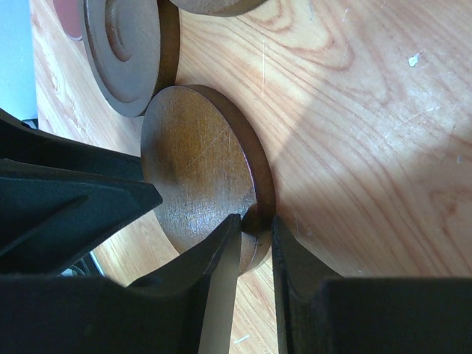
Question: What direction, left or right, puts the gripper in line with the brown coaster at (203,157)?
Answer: left

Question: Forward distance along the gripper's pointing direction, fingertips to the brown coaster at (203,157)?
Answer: 3.1 centimetres

